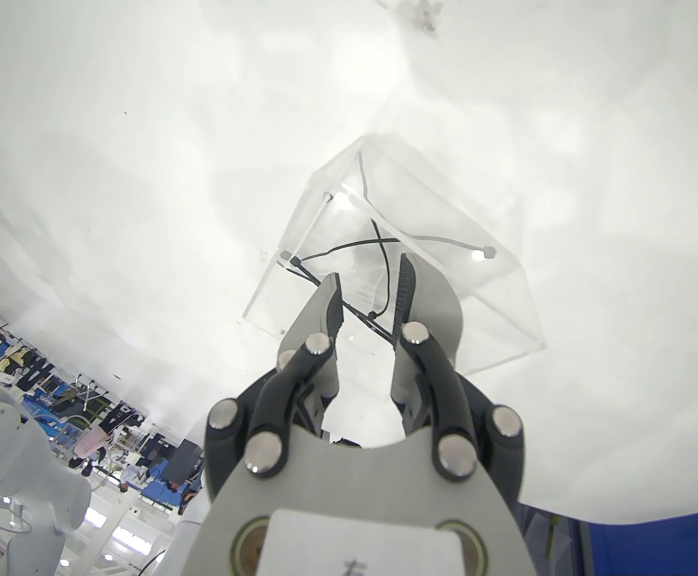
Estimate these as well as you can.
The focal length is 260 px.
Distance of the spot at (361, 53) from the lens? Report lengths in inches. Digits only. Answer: 3.3
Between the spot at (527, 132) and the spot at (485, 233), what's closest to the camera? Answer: spot at (527, 132)
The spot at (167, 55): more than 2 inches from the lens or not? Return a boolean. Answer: True
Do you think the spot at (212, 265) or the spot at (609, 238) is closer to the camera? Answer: spot at (609, 238)
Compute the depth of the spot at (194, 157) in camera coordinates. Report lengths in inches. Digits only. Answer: 5.0
